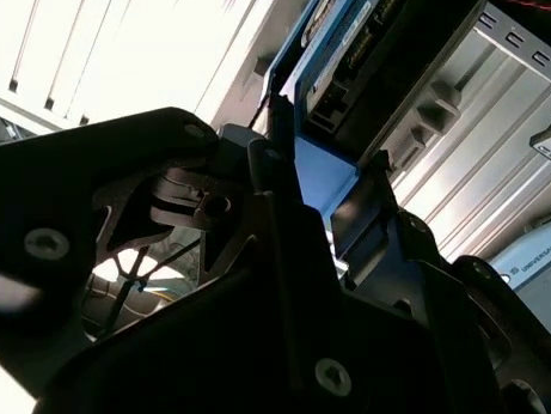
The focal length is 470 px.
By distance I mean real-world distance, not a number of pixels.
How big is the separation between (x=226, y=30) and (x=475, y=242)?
1.250ft

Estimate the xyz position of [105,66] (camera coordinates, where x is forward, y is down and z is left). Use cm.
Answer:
(48.1, -14.4, 17.3)

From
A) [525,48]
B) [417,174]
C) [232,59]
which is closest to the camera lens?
[525,48]

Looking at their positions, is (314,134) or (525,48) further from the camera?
(525,48)

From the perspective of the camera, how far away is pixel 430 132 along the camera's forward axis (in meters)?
0.474

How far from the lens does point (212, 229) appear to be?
0.364 feet

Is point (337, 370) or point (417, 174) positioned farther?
point (417, 174)

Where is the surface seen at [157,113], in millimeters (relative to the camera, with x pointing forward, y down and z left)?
(105, -21, 26)

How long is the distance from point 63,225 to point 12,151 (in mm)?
18

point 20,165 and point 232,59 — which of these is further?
point 232,59

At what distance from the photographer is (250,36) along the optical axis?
1.487ft

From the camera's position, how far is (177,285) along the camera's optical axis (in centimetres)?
165.7

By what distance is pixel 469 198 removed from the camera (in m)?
0.539

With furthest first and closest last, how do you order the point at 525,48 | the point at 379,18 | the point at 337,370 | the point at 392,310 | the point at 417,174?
the point at 417,174, the point at 525,48, the point at 379,18, the point at 392,310, the point at 337,370

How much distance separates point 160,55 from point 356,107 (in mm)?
378

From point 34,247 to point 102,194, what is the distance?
0.061 feet

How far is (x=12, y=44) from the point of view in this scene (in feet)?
1.557

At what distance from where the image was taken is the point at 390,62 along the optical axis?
13.4 centimetres

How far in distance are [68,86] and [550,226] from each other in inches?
21.49

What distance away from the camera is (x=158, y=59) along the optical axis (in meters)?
0.473

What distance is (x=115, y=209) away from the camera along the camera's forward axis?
0.092 meters

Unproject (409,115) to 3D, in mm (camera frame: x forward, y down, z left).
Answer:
(473, -93, -136)

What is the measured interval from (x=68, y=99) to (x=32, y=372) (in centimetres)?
49.8
